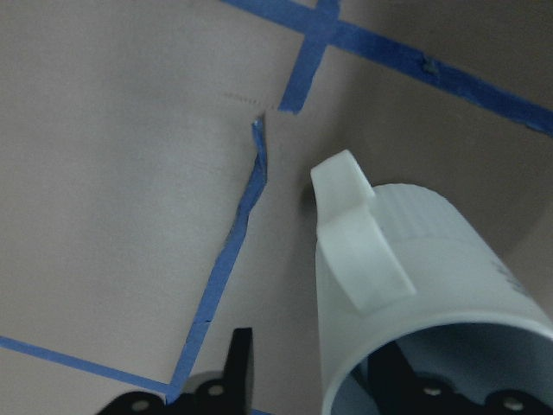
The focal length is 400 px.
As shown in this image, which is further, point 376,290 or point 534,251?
point 534,251

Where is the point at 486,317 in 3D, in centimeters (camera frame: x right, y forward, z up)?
(5.6, 10.7, -2.9)

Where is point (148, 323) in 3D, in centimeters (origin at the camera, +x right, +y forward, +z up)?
(-7.9, 24.1, -6.9)

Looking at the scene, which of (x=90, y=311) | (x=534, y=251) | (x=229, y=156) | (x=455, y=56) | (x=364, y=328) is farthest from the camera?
(x=90, y=311)

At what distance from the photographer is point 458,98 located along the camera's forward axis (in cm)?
17.6

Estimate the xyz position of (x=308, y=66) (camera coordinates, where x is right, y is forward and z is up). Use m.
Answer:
(0.012, 0.171, 0.061)

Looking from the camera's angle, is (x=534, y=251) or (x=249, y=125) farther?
(x=534, y=251)

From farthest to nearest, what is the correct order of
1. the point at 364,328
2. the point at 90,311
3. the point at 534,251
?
the point at 90,311 → the point at 534,251 → the point at 364,328

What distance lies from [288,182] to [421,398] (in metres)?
0.11

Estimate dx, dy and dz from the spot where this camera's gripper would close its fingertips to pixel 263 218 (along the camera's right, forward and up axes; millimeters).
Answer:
(-21, 46, 53)

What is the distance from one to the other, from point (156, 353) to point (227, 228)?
10.4cm

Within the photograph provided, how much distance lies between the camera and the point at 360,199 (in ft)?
0.42

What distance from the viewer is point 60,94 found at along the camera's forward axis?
0.589 feet

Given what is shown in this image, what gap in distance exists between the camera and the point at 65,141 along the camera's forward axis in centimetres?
18.9

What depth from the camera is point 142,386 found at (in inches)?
10.51

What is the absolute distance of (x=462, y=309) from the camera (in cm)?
10.9

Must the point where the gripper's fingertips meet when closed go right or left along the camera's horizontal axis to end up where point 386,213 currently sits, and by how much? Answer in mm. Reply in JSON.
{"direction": "right", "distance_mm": 33}

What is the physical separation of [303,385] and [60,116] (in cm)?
21.1

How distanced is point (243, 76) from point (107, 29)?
2.32 inches

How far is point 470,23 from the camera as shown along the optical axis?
0.16 m

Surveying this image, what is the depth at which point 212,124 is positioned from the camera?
0.18 meters

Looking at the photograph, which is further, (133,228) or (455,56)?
(133,228)

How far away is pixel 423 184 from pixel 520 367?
3.41 inches

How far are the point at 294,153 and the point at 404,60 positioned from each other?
0.203 ft

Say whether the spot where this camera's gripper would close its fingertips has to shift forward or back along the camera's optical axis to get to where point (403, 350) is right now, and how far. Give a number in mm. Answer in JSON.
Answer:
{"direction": "forward", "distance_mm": 30}

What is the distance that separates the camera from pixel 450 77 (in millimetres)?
172

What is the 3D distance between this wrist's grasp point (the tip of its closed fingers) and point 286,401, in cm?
13.2
